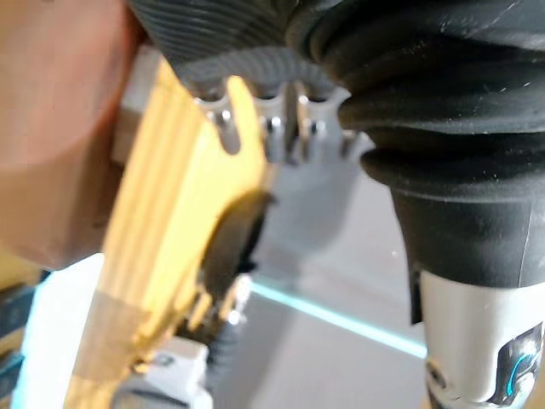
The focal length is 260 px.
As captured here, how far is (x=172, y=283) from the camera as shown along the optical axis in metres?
0.256

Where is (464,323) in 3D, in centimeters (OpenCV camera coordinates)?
(4.4, 2.7, 6.3)

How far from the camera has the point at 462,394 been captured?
0.230 feet

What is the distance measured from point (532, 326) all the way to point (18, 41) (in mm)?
559

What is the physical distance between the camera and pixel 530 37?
4.2cm

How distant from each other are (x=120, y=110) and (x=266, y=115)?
14.28 inches

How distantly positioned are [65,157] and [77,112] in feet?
0.218

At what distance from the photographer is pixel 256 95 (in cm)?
12.1

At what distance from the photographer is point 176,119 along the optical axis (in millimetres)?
190

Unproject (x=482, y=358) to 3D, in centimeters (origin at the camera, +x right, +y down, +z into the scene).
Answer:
(4.9, 3.6, 6.3)

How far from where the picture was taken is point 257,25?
3.00 inches

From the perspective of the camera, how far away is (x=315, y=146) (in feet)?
0.490

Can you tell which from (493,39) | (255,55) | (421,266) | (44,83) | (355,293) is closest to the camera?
(493,39)

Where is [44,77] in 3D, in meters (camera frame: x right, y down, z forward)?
(-0.321, -0.183, 0.346)

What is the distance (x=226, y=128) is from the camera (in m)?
0.145

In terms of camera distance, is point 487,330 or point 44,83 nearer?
point 487,330

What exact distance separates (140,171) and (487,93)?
213 mm

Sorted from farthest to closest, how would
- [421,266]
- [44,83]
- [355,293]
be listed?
[355,293]
[44,83]
[421,266]

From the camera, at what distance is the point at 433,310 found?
68 millimetres

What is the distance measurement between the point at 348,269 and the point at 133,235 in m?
0.575

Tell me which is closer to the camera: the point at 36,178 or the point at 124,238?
the point at 124,238

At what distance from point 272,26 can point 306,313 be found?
71.3cm

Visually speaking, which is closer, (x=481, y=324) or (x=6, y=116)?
(x=481, y=324)
